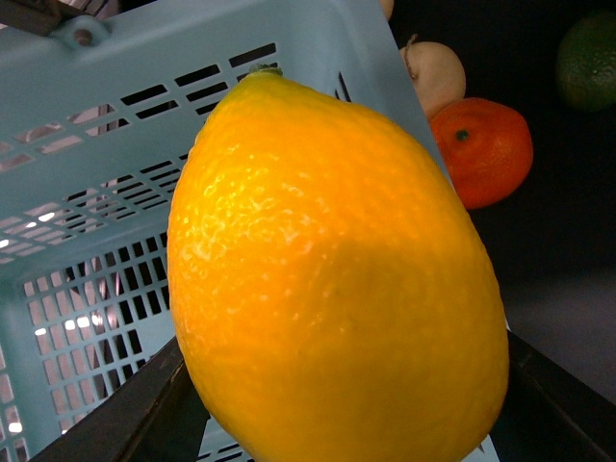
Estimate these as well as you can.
Camera-to-point at (486, 174) range in metres? 0.318
The point at (418, 405) is how far from the camera in metres? 0.060
Which one is more distant from the lens: the point at (104, 269) or the point at (7, 174)? point at (104, 269)
closer one? the point at (374, 125) / the point at (142, 190) point at (374, 125)
I'd like the distance from the camera to the point at (498, 407). (Unit: metres) 0.070
Next, the distance between the point at (104, 269) and the point at (498, 407). (Unit: metres) 0.345
